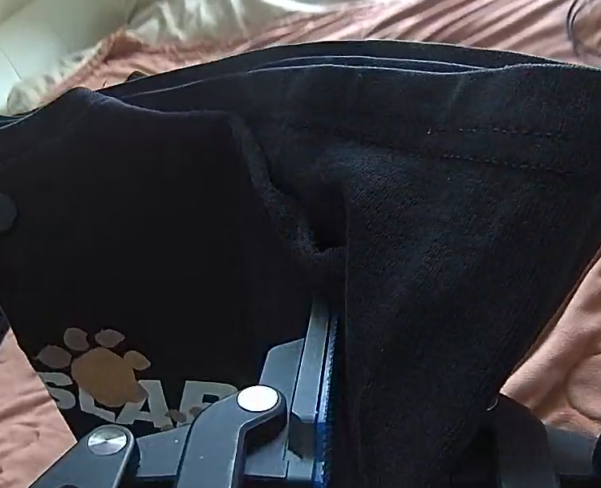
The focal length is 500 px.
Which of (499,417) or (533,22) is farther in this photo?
(533,22)

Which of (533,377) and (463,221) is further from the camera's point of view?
(533,377)

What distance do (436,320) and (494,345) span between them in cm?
1.1

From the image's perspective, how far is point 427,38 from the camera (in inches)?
31.41

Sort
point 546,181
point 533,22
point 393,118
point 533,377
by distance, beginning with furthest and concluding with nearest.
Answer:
1. point 533,22
2. point 533,377
3. point 393,118
4. point 546,181

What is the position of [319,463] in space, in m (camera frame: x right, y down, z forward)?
(0.002, 0.035, 0.076)

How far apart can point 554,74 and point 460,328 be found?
4.6cm

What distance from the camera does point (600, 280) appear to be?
377mm

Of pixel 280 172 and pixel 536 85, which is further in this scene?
pixel 280 172

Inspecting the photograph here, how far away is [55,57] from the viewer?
4.730 ft

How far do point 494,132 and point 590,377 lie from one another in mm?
335

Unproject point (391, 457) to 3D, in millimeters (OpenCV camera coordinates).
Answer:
(15, 39, 86)

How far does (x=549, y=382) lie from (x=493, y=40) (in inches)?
23.09

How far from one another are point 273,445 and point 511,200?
58 mm

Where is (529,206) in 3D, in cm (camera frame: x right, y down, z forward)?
(3.8, -0.6, 7.8)

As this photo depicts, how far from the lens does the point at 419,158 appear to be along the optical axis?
0.312ft

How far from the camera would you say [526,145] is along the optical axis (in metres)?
0.08

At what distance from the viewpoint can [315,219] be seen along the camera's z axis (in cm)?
12.1

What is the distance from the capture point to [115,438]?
7.7 cm

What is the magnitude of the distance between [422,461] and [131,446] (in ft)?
0.16

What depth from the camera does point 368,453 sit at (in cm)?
9.0

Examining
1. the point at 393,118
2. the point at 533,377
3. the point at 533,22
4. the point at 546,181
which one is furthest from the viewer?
the point at 533,22

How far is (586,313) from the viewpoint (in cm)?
36.7
